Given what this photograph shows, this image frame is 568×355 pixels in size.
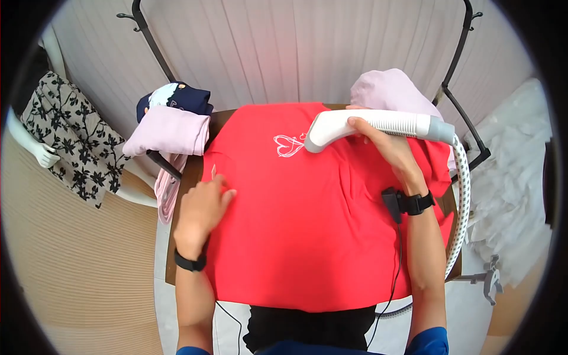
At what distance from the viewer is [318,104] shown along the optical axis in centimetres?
49.7

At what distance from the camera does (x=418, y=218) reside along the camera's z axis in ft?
0.78

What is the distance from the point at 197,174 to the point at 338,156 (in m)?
0.36

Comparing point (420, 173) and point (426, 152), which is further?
point (426, 152)

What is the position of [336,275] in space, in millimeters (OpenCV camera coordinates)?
(112, 181, 313)

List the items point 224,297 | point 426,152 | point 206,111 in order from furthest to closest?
point 206,111 > point 224,297 > point 426,152

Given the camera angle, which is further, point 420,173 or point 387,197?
point 387,197

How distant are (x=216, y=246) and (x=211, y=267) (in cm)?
5.0

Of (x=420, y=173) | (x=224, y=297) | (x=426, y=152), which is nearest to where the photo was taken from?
(x=420, y=173)

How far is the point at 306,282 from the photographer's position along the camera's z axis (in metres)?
0.31

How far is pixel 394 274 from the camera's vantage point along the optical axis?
294mm

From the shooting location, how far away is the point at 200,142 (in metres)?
0.40

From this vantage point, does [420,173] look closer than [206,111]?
Yes

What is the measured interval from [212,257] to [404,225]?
1.326ft

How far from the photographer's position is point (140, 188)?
3.344 ft

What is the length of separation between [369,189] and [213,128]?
481 mm

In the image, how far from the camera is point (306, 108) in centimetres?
49.2

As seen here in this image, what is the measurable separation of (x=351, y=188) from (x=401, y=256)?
187 millimetres

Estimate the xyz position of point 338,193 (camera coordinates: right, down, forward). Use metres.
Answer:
(0.128, 0.022, 0.380)

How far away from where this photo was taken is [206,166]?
0.46 m

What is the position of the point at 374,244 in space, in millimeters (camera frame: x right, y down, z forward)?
(198, 128, 327)

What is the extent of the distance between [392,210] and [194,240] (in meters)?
0.35

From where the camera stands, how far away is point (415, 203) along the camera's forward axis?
0.24 meters
